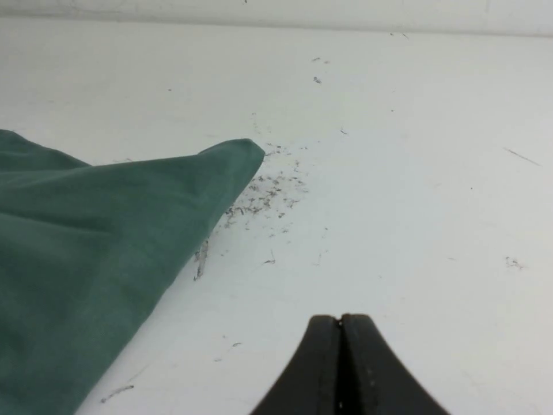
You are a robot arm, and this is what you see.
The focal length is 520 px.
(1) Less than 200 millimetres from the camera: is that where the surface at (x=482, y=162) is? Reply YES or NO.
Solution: NO
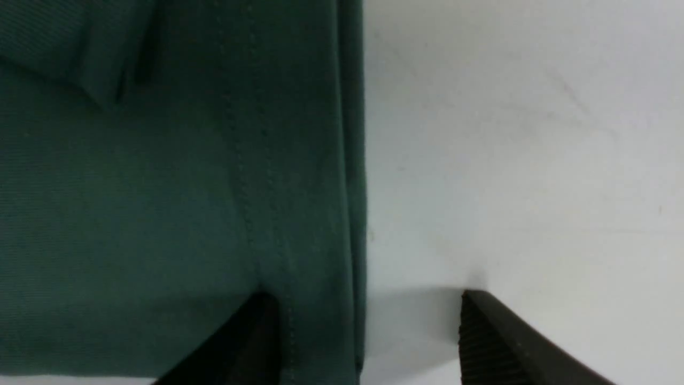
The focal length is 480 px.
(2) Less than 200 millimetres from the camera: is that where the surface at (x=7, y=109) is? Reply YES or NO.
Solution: YES
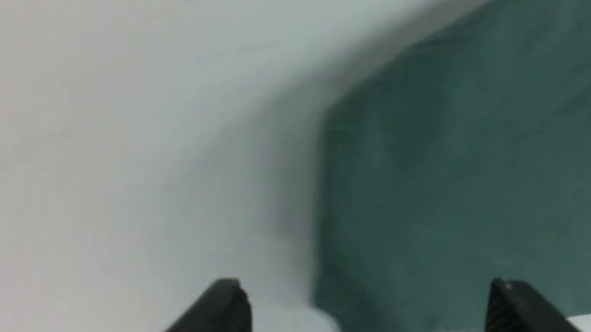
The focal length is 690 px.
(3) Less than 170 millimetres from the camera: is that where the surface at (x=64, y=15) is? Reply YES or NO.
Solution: NO
